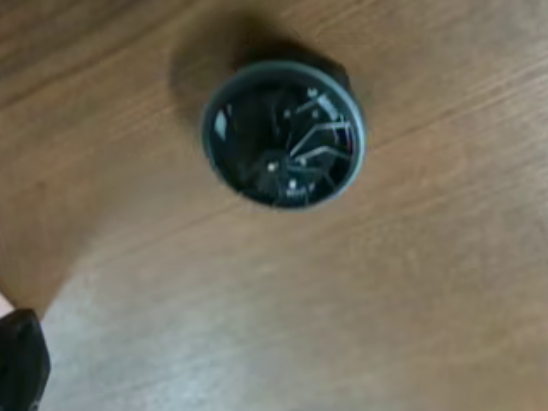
Q: Does the black round disc toy near column 282, row 122 fit in 0.11 m of space side to side?
A: yes
Q: Depth reading at the black round disc toy near column 282, row 122? Use a full sentence.
A: The camera's distance to the black round disc toy near column 282, row 122 comes out to 0.172 m.
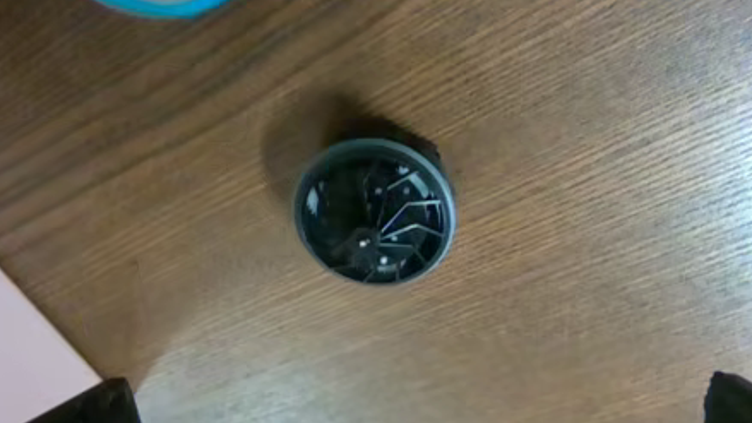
Q: Depth reading at the black round disc toy near column 374, row 209? Use a full sentence.
A: The camera's distance to the black round disc toy near column 374, row 209 comes out to 0.174 m.
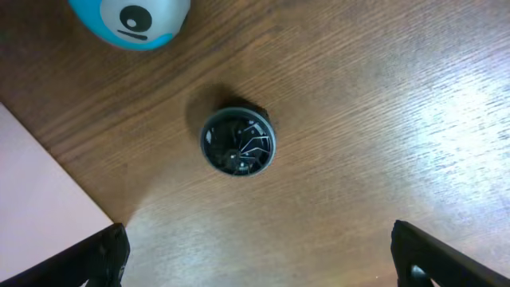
Q: Depth reading at the blue toy near column 137, row 24? Use a full sentence.
A: The camera's distance to the blue toy near column 137, row 24 comes out to 0.121 m.
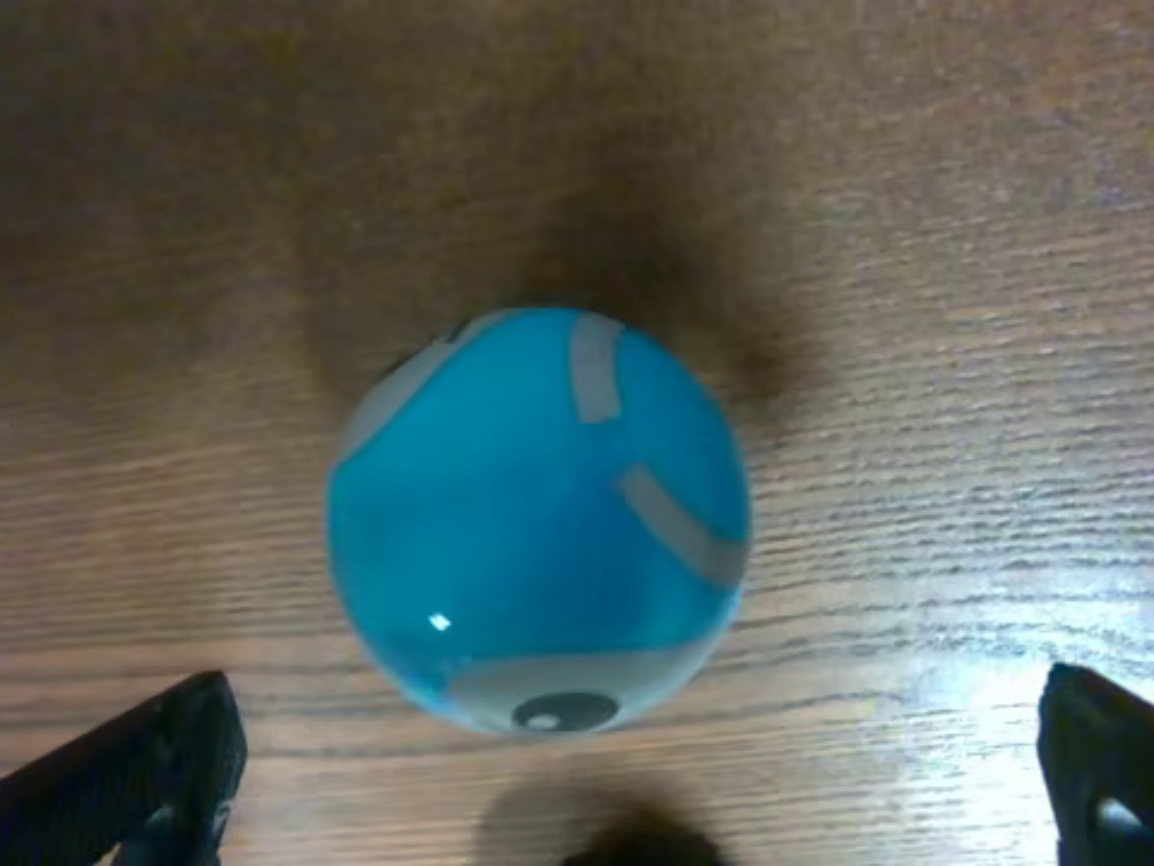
Q: Depth reading at the blue toy near column 537, row 494? Use a full sentence.
A: The camera's distance to the blue toy near column 537, row 494 comes out to 0.089 m.
